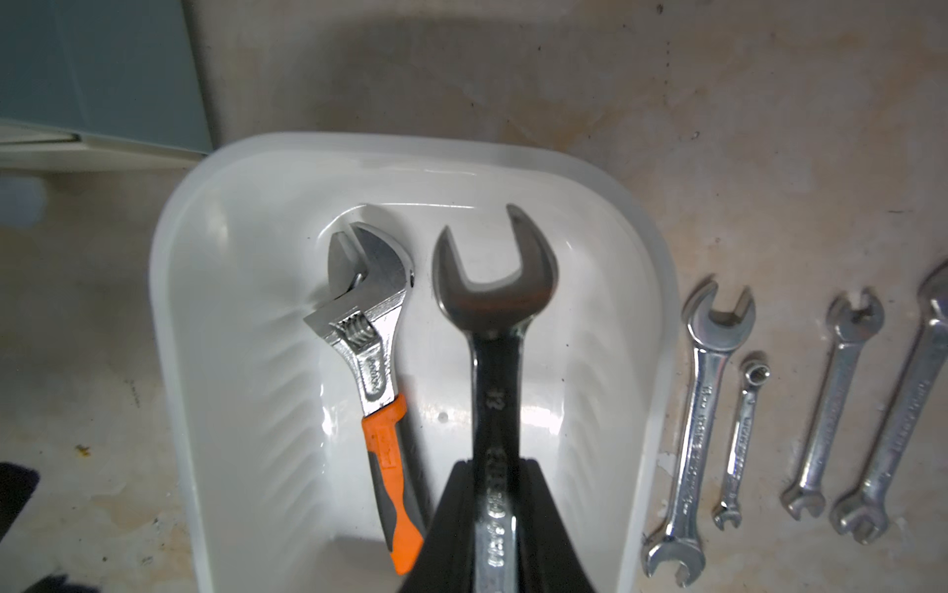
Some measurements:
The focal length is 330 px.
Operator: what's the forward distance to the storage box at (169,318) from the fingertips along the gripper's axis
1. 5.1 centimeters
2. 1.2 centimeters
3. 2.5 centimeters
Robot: 3
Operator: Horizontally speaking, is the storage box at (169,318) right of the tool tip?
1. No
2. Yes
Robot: 1
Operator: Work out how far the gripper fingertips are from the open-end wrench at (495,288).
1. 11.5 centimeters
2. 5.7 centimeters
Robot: 2
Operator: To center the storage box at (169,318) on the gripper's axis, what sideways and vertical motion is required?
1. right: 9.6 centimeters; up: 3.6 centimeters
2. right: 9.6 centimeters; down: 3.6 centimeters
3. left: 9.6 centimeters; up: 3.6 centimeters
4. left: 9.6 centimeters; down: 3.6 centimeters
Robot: 3
